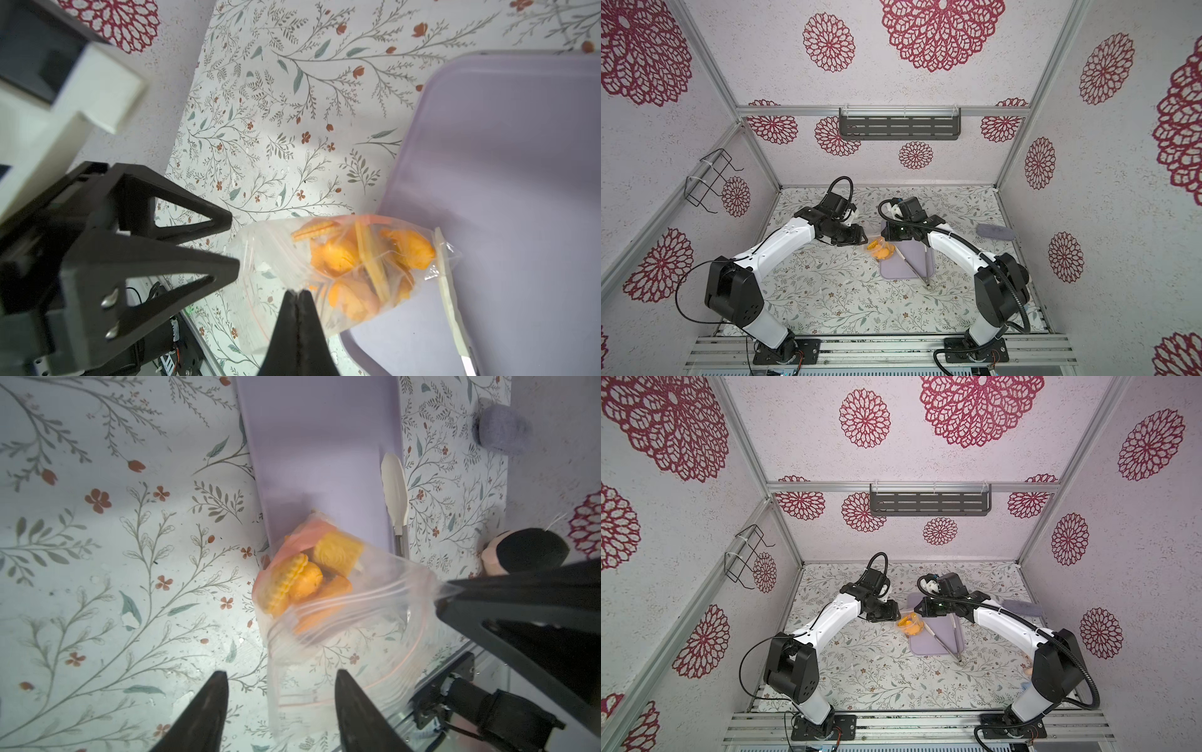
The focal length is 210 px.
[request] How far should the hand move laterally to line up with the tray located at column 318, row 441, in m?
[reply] 0.037 meters to the right
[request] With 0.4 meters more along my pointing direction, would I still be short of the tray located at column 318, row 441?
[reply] No
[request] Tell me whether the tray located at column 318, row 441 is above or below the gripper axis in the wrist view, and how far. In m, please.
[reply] 0.095 meters up
